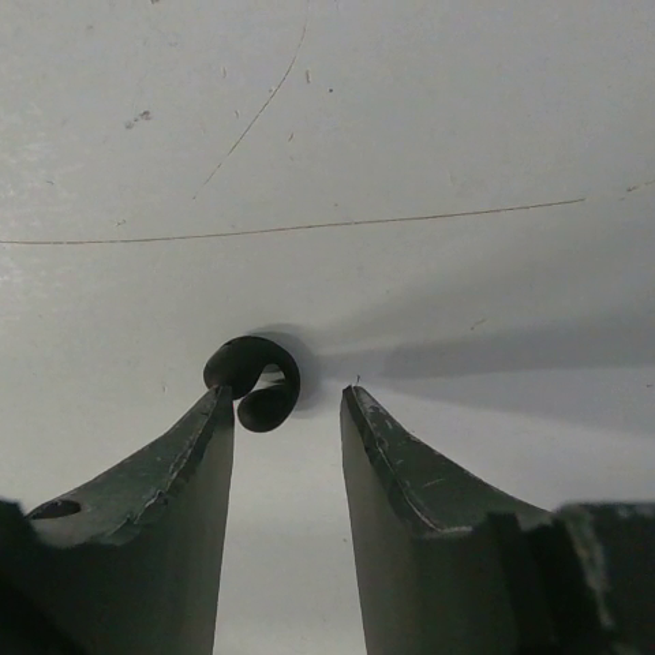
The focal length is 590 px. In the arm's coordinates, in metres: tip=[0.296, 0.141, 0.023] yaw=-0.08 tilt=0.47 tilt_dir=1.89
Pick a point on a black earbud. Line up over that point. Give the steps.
Black earbud: at (249, 358)
Spot straight below the gripper: (294, 377)
Error right in the image ≈ -0.012 m
Error up in the image ≈ 0.005 m
Image right, in the arm's axes = (cos(yaw), sin(yaw)) = (cos(-0.08), sin(-0.08)) = (0.997, -0.080)
Image up, in the arm's axes = (-sin(yaw), cos(yaw)) = (0.080, 0.997)
Move = error right · image right + error up · image up = -0.012 · (0.997, -0.080) + 0.005 · (0.080, 0.997) = (-0.012, 0.006) m
New position = tip + move = (0.296, 0.141) + (-0.012, 0.006) = (0.284, 0.147) m
Distance to move = √((-0.012)² + 0.006²) = 0.013 m
Lined up before moving (within 0.02 m)? 0.013 < 0.02, so yes
